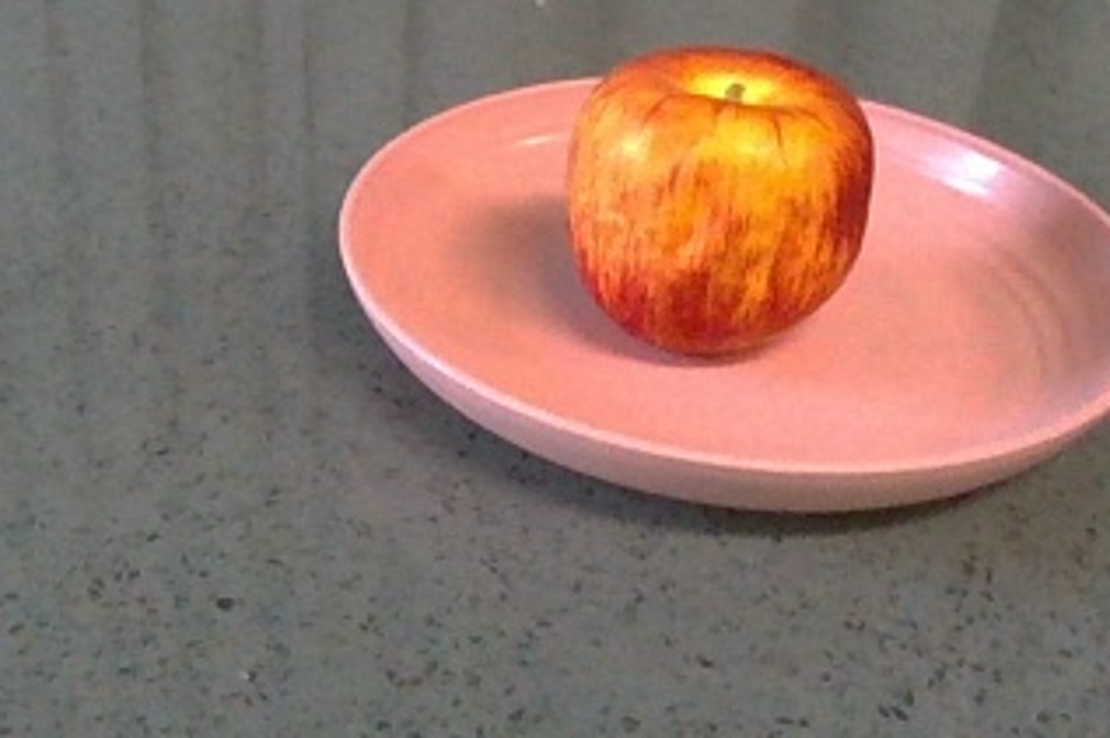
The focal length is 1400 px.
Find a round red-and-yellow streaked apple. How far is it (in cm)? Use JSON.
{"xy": [723, 159], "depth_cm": 29.3}
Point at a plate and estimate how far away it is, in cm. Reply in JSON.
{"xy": [996, 323], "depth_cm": 34.2}
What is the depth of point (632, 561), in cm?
27.3
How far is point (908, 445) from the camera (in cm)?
30.2
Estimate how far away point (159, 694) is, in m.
0.243
